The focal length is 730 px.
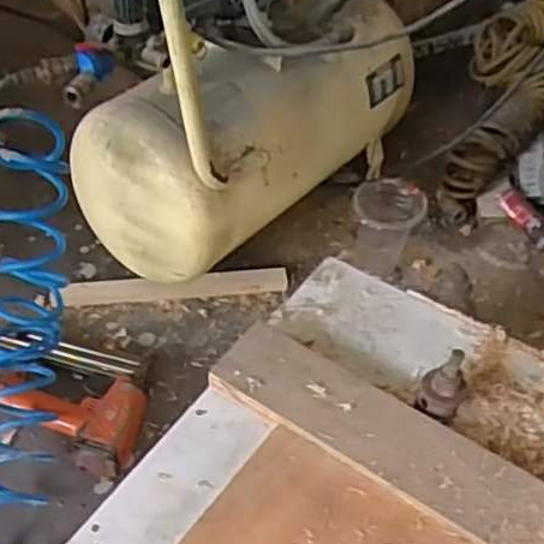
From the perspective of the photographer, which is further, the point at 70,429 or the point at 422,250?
the point at 422,250

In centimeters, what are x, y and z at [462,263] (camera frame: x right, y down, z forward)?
(25.5, -0.7, 104.9)

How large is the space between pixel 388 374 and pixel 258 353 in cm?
11.4

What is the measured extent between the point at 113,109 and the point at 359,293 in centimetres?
33.9

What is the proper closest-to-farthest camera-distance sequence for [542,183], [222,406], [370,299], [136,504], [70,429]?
[136,504] → [222,406] → [370,299] → [70,429] → [542,183]

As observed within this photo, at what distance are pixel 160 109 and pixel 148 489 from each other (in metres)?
0.424

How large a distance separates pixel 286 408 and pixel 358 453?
6.8cm

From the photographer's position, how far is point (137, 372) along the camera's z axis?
0.855m

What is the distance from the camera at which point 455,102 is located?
4.036 feet

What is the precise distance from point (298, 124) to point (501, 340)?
37.0 cm

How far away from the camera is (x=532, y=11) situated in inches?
45.39

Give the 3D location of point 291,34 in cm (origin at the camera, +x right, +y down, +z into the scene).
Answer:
(1.8, -27.8, 92.3)

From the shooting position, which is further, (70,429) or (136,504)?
(70,429)

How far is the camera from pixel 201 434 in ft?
1.962

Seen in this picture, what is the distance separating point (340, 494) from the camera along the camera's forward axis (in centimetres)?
55.9

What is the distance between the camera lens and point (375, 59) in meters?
1.001

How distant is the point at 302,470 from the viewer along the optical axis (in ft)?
1.871

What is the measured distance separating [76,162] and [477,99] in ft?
2.171

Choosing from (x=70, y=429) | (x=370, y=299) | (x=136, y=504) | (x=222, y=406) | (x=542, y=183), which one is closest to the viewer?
(x=136, y=504)

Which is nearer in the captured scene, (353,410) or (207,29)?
(353,410)

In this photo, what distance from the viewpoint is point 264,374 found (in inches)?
24.45

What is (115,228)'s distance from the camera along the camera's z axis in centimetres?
86.4

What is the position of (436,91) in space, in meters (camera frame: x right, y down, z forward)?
(0.247, -0.272, 1.222)
